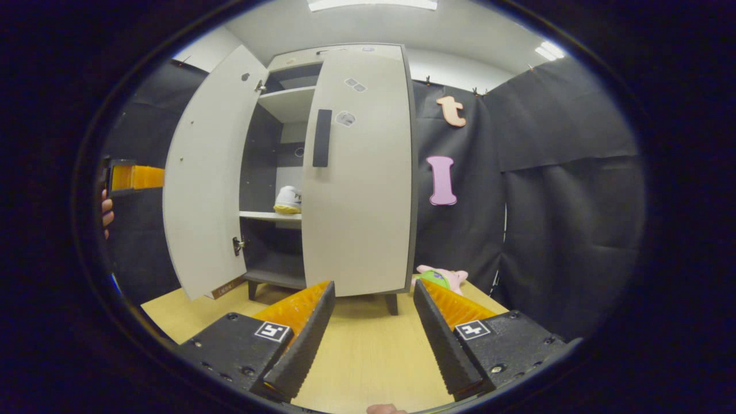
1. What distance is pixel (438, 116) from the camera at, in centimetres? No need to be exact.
93 cm.
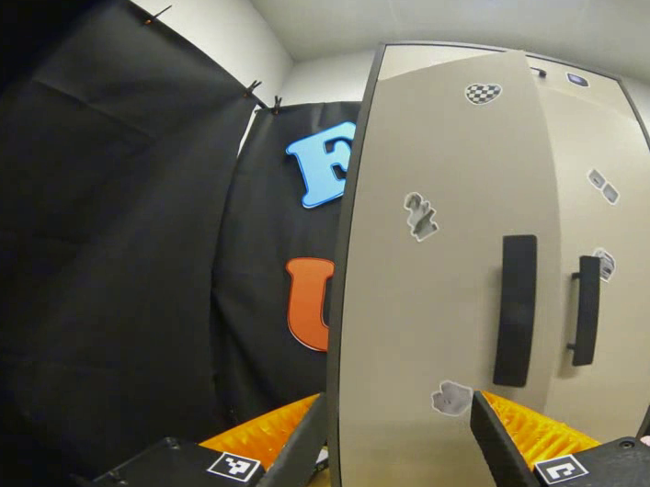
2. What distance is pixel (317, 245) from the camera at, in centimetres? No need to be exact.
91 cm.
